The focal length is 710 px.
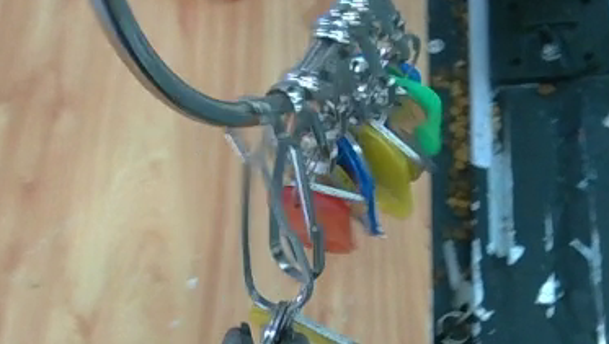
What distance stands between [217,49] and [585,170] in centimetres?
24.4

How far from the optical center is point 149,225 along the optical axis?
0.434 meters

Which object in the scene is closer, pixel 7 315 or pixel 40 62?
pixel 7 315

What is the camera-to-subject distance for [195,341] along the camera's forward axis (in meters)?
0.394

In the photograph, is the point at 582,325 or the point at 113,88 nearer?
the point at 582,325

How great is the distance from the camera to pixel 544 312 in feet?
1.202

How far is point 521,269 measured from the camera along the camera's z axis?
380 mm

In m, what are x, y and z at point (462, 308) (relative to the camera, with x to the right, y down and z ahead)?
(0.086, 0.075, 0.381)

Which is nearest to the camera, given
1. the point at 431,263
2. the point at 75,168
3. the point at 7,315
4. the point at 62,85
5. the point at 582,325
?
the point at 582,325

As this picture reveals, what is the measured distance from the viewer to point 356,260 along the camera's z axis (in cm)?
39.9

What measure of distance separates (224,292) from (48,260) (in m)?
0.121

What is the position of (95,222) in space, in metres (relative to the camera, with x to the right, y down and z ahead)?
(-0.133, 0.032, 0.442)

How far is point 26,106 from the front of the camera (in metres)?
0.495

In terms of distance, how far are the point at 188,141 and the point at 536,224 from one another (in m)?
0.217

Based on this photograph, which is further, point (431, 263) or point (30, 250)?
point (30, 250)

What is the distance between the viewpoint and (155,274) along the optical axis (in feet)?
1.370

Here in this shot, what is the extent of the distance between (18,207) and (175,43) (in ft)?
0.503

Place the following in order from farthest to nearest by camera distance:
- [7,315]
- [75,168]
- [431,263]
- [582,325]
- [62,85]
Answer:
[62,85] → [75,168] → [7,315] → [431,263] → [582,325]

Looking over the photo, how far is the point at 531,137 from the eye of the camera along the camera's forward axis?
0.413 metres

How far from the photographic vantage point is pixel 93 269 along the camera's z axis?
427 mm

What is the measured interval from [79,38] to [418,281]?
0.987ft

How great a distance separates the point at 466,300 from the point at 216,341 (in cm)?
14.1

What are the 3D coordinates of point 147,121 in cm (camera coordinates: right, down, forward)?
(-10.4, -3.3, 46.9)
